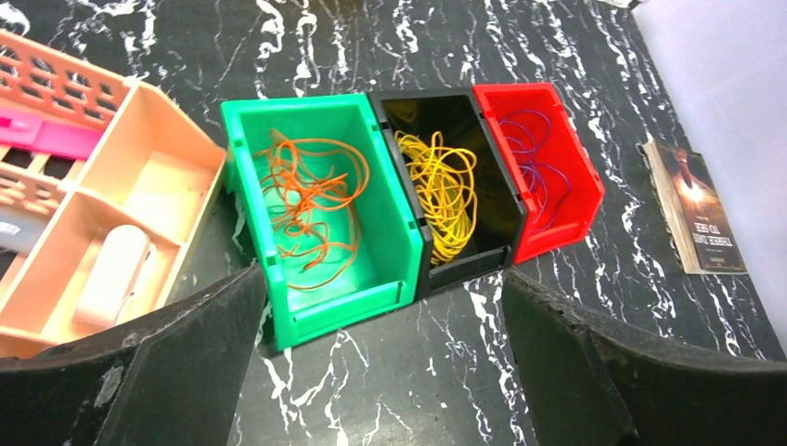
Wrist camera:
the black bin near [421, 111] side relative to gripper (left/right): right
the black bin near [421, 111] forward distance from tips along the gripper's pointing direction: 10.1 in
